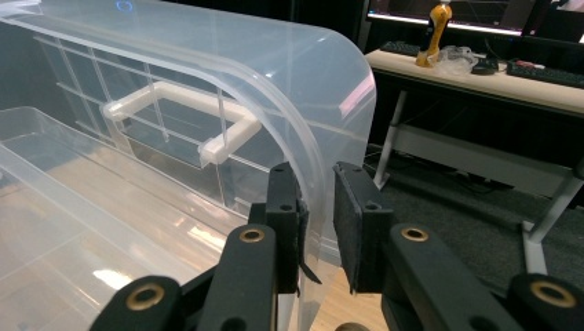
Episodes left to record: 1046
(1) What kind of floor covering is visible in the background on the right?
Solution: Dark grey carpet
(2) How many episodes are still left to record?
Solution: 1046 episodes
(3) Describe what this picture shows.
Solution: A black robot gripper has its two fingers on either side of the edge of a large clear plastic container, with a desk holding keyboards and monitors in the background.
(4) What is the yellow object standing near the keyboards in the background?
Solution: A bottle
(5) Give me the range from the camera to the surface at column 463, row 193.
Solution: 65.5 inches
